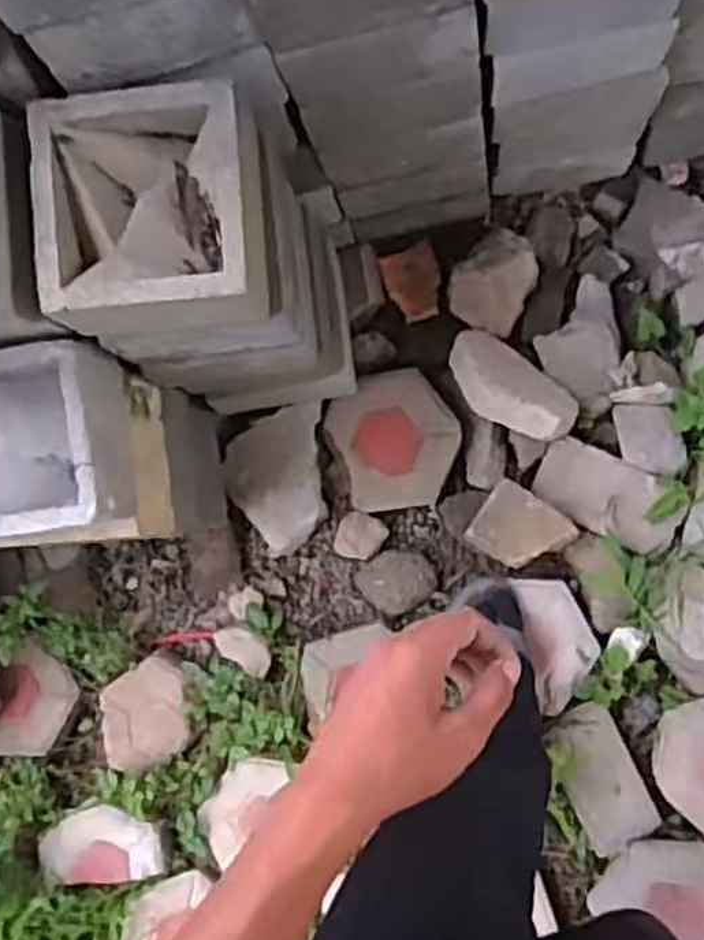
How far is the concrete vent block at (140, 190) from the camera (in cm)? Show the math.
Edge pixels: (133, 88), (133, 362)
Physical size ≈ 27.0 cm
Apparent size = 362 - 88 = 274 px
Focal length ≈ 910 px
Depth = focal length × physical size / apparent size = 910 × 27.0 / 274 = 89.7 cm
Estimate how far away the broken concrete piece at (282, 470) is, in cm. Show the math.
Edge pixels: (272, 413), (281, 556)
Physical size ≈ 21.6 cm
Apparent size = √((281 - 272)² + (556 - 413)²) = 143 px
Depth = focal length × physical size / apparent size = 910 × 21.6 / 143 = 137.5 cm
